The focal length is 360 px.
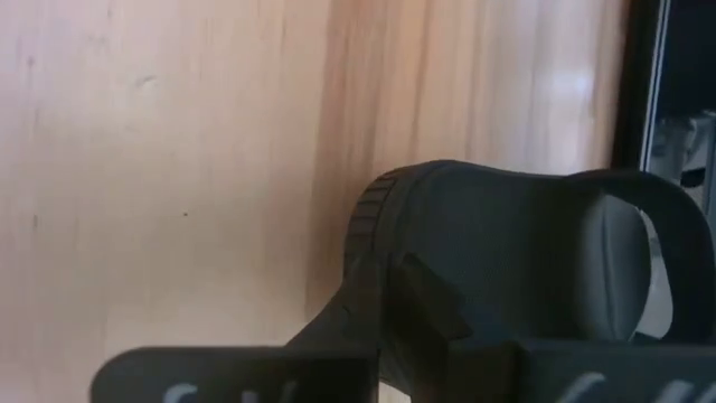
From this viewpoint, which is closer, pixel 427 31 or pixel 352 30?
pixel 352 30

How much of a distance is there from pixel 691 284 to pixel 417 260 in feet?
0.55

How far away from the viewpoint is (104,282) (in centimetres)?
10.0

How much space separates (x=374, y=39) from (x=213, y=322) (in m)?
0.12

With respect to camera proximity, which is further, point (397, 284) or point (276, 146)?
point (276, 146)

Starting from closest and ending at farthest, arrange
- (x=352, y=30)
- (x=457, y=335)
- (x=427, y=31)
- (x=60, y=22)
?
(x=457, y=335) → (x=60, y=22) → (x=352, y=30) → (x=427, y=31)

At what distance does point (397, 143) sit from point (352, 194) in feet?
0.11

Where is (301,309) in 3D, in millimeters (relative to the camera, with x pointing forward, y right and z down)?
(138, -21, 41)

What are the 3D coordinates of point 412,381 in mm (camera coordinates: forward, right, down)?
(82, 13, 40)

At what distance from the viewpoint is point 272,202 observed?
127mm

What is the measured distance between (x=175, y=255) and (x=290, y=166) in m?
0.05

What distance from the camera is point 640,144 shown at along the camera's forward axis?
0.880 feet

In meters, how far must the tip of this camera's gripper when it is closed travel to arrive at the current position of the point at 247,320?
0.06

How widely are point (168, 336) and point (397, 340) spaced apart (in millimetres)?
71

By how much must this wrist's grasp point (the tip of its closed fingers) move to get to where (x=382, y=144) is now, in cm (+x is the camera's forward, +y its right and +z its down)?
(4.6, 0.1, -4.3)

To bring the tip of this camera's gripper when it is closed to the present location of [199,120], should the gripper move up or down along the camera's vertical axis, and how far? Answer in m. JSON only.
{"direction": "up", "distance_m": 0.044}

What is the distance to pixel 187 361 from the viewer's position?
0.03 m

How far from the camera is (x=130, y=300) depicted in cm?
10.4

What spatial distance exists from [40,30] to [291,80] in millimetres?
68

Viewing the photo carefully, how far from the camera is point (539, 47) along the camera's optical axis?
226 millimetres

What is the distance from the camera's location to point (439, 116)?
17.5 centimetres

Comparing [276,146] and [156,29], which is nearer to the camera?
[156,29]

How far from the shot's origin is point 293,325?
0.448 ft

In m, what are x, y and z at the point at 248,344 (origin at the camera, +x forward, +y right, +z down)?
(0.126, -0.037, 0.049)

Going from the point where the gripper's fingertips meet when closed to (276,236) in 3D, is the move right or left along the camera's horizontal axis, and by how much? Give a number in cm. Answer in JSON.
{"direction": "left", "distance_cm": 3.9}

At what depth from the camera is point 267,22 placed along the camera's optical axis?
121 mm

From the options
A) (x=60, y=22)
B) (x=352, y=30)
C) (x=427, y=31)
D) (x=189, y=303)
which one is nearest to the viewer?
(x=60, y=22)
